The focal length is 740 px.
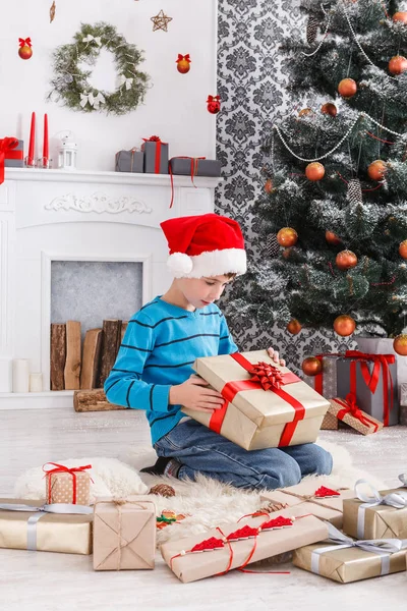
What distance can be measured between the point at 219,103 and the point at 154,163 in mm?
538

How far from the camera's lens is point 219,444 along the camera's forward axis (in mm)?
2197

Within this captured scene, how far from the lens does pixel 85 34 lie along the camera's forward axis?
418 cm

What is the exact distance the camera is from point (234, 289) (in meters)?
4.52

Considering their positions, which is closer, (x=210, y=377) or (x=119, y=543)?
(x=119, y=543)

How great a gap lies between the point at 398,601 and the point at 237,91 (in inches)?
148

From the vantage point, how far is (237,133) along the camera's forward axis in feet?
15.4

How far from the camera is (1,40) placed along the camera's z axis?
4.09 m

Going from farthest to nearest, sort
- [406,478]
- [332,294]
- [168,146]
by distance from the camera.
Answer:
1. [168,146]
2. [332,294]
3. [406,478]

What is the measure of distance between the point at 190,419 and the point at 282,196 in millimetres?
1746

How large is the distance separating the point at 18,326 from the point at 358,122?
208cm

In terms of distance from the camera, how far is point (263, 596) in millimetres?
1500

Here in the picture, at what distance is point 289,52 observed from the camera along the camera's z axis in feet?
13.1

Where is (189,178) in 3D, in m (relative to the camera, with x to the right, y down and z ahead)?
(-0.08, -0.72, 4.21)

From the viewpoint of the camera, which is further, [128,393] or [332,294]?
[332,294]

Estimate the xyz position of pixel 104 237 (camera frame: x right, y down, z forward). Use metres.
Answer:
(-0.56, -0.38, 4.18)

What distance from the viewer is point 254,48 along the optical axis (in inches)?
185

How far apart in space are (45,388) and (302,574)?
2696mm

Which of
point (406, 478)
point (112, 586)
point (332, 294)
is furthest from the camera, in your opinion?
point (332, 294)

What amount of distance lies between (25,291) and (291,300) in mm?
1462

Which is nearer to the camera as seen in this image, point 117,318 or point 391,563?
point 391,563

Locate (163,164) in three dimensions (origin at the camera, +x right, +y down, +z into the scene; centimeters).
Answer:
(-23, -80, 419)

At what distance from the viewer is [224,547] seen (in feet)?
5.18
